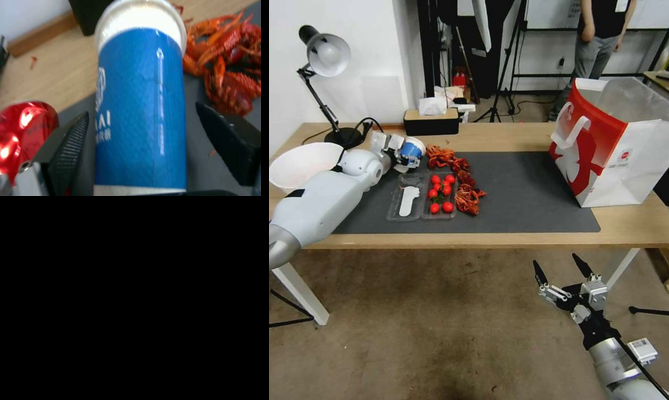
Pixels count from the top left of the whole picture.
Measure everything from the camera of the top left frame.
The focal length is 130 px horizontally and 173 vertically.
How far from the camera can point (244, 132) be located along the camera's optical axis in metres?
0.076

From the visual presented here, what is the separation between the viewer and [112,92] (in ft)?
0.330

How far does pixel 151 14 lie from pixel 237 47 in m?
0.119

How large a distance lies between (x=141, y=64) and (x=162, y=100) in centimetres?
2.5

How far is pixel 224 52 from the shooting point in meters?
0.156

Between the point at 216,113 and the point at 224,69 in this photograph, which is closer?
the point at 216,113

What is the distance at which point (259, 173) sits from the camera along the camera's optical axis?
67mm

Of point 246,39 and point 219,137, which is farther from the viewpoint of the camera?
point 246,39

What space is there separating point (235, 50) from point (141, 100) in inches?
5.48

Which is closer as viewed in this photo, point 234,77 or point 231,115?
point 231,115

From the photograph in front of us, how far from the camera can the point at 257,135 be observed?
73 mm

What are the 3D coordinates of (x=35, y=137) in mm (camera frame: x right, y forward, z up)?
(-92, 127, -28)

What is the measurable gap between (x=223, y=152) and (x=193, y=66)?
10.0cm

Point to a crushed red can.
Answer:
(24, 128)

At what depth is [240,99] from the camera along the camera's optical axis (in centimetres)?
13.1

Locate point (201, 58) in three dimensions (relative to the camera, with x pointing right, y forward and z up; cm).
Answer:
(8.9, 16.5, 3.7)

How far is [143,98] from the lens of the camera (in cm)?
9.2

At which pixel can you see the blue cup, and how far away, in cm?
(141, 82), 9.5 cm

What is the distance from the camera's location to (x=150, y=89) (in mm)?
94
